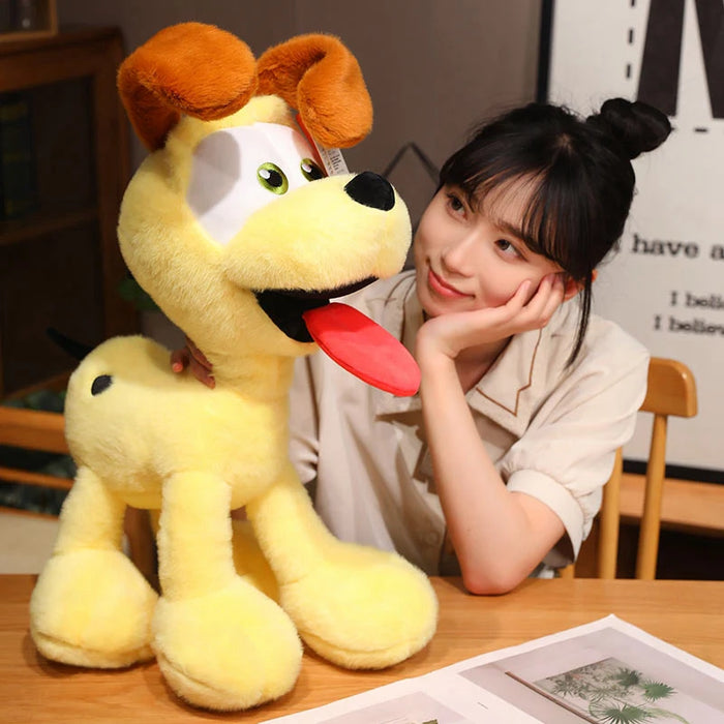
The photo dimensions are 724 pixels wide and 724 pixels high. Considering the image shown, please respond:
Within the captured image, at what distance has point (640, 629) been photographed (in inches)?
38.7

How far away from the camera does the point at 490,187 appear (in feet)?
3.66

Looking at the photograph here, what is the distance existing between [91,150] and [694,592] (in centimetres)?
184

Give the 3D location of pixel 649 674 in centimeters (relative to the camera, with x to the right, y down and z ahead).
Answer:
(26, 29, 90)

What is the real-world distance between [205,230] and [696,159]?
3.93 feet

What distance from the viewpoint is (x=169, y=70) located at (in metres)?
0.69

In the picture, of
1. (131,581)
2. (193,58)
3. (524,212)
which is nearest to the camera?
(193,58)

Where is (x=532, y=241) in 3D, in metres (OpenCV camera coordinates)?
(0.19, -0.14, 1.10)

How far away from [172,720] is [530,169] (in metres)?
0.70

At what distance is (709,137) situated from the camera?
1.67 metres

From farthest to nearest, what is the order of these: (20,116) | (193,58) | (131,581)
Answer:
(20,116), (131,581), (193,58)

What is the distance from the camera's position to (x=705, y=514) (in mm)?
1749

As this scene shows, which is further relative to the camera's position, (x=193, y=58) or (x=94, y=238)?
(x=94, y=238)

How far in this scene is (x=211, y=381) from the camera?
81 centimetres

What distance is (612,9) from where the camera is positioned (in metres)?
1.64

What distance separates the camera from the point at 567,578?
1094mm

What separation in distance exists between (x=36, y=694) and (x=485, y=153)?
2.41 ft

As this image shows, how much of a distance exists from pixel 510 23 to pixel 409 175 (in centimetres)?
34

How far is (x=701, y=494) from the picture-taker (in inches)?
71.2

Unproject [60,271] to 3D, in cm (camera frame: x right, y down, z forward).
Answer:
(-75, -22, 242)

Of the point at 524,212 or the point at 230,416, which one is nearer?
the point at 230,416

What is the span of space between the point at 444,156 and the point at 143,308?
33.0 inches

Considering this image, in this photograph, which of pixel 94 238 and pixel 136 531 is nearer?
pixel 136 531
